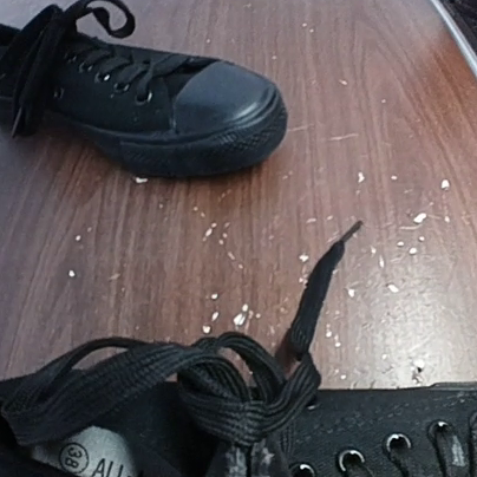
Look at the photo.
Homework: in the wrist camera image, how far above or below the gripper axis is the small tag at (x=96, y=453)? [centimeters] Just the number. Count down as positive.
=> +4.2
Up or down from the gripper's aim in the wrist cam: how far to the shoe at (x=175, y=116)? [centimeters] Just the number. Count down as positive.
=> -6.8
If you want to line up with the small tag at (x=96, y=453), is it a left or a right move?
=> left
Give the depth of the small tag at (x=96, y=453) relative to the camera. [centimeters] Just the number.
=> 13.4
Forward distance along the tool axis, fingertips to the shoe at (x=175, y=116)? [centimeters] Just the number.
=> 14.0
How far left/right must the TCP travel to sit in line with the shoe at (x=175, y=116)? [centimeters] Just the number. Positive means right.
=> -3.7
